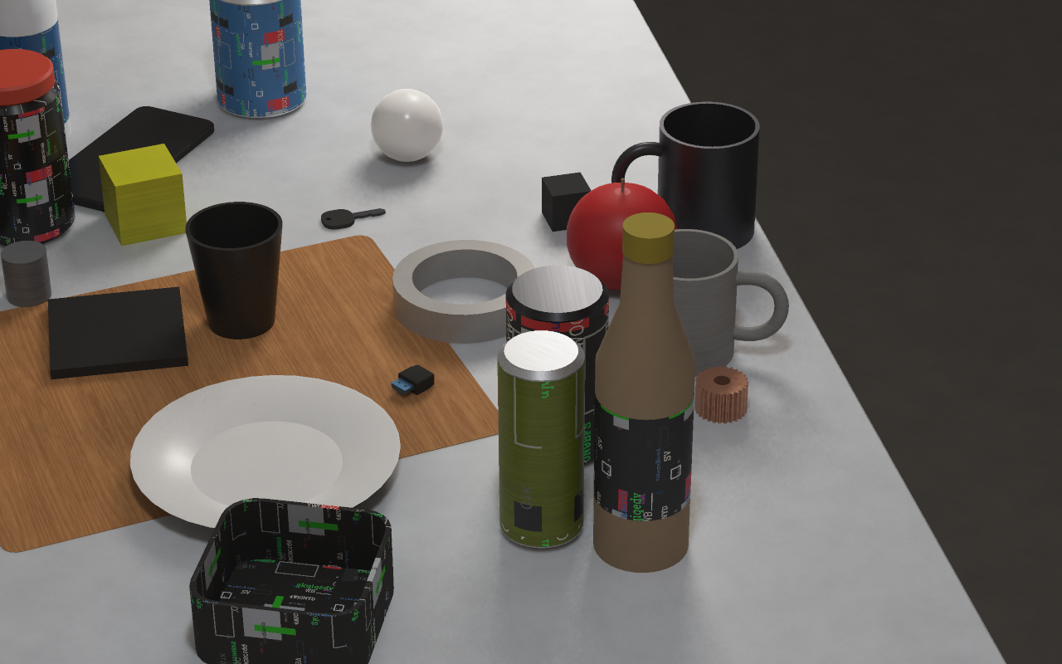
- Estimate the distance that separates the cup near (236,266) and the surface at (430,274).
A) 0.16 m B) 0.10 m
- A
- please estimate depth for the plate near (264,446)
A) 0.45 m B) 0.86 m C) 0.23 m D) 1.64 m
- D
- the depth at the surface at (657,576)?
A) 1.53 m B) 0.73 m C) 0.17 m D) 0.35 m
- A
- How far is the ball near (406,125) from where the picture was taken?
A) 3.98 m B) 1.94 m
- B
